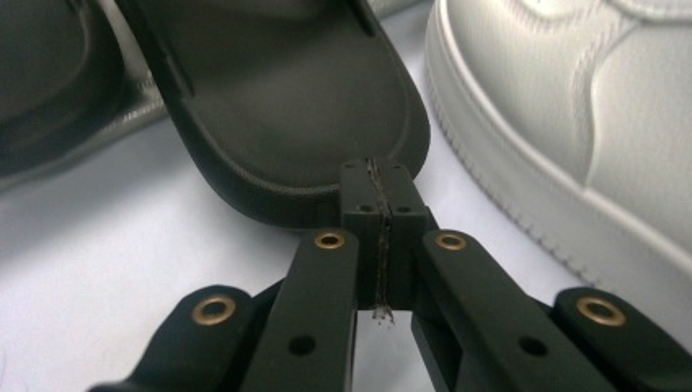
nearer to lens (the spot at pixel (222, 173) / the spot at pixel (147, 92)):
spot at pixel (222, 173)
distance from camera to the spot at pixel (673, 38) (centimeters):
8.8
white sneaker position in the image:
(572, 123)
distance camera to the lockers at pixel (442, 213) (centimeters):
not in the image
